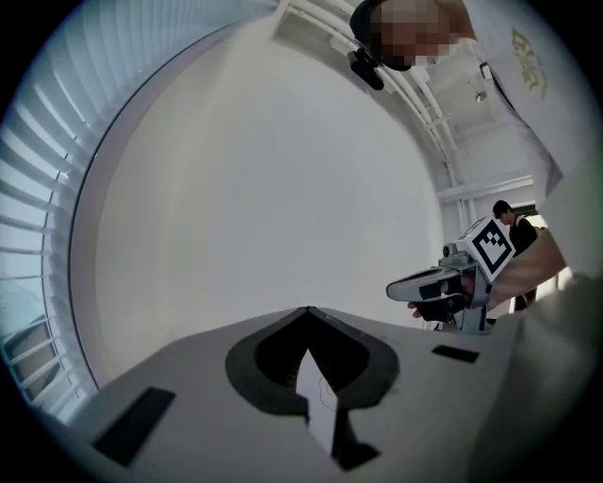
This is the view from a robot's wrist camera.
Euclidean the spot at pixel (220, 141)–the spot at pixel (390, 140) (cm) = 132.3
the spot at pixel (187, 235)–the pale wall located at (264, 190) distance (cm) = 27.2
